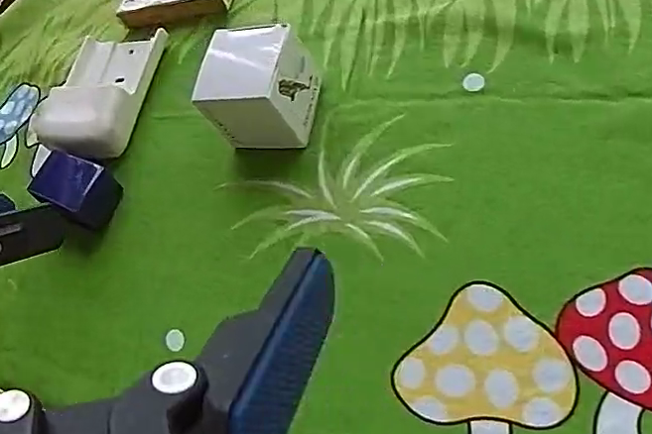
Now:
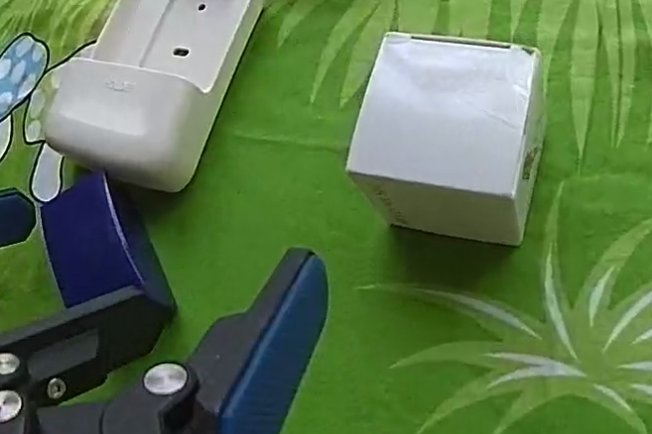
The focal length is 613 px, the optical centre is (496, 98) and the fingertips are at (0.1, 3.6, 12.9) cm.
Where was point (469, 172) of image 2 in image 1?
[247, 91]
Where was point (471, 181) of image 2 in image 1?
[247, 95]
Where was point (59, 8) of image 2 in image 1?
[44, 64]
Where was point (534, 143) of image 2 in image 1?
[295, 79]
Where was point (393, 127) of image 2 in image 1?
[210, 79]
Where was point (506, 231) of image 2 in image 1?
[291, 137]
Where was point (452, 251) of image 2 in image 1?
[267, 157]
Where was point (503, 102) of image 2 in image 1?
[265, 56]
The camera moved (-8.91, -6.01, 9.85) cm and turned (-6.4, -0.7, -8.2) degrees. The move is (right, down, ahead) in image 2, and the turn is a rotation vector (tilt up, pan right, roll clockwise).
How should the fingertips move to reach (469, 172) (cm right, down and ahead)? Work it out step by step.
In image 1: (247, 91)
Lens distortion: too large to triangulate
Estimated depth ≈ 13.5 cm
Right of the camera = (x - centre x) × depth / focal length = (469 - 496) × 13.5 / 613 = -0.6 cm
Down from the camera = (y - centre y) × depth / focal length = (172 - 98) × 13.5 / 613 = 1.6 cm
Offset = (right, down, depth) - fingertips = (-0.6, 1.6, 13.5) - (0.1, 3.6, 12.9) = (-0.7, -2.0, 0.6) cm
Between the fingers? maybe
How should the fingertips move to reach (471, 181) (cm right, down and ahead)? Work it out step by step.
In image 1: (247, 95)
Lens distortion: too large to triangulate
Estimated depth ≈ 13.4 cm
Right of the camera = (x - centre x) × depth / focal length = (471 - 496) × 13.4 / 613 = -0.5 cm
Down from the camera = (y - centre y) × depth / focal length = (181 - 98) × 13.4 / 613 = 1.8 cm
Offset = (right, down, depth) - fingertips = (-0.5, 1.8, 13.4) - (0.1, 3.6, 12.9) = (-0.6, -1.8, 0.5) cm
Between the fingers? maybe
